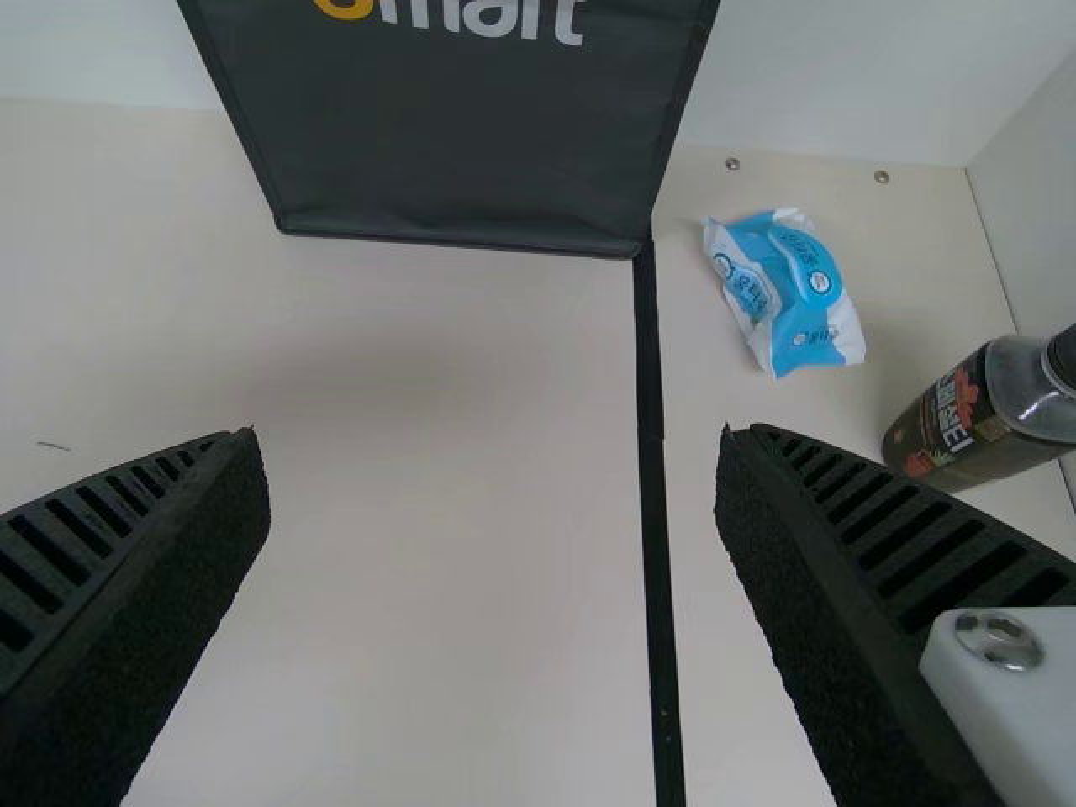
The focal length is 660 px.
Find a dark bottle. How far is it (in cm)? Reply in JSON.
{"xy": [982, 417], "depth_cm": 37.7}
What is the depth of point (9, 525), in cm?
8.1
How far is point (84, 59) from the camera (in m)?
0.54
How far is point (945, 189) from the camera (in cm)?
59.9
